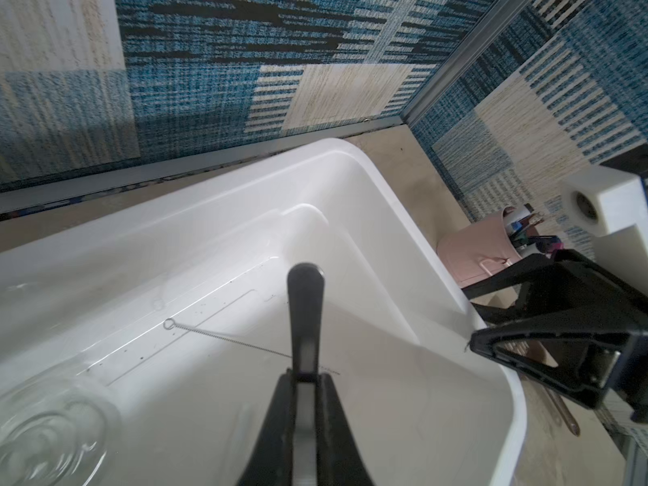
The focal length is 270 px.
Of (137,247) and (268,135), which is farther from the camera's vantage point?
(268,135)

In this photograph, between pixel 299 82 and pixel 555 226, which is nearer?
pixel 299 82

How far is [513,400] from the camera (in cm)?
19.9

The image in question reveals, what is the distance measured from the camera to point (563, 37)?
44.0cm

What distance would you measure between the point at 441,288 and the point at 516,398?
82 millimetres

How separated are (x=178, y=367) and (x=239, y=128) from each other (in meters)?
0.29

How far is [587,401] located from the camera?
0.19 m

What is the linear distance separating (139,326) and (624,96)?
68.8cm

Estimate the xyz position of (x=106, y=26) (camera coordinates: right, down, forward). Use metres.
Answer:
(-0.171, -0.159, 0.197)

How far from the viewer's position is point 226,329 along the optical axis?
0.933 ft

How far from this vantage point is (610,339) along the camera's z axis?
0.563ft

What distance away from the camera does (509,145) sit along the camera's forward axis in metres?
0.54

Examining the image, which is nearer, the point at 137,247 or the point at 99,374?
the point at 137,247

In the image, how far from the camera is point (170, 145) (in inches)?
13.04

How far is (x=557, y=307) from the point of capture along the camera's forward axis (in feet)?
0.74

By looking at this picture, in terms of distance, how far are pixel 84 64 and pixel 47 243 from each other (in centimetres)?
19.3

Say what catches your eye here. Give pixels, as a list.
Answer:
- thin wire brush [228,340]

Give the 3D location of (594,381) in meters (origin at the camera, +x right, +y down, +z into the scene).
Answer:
(0.167, 0.080, 0.183)
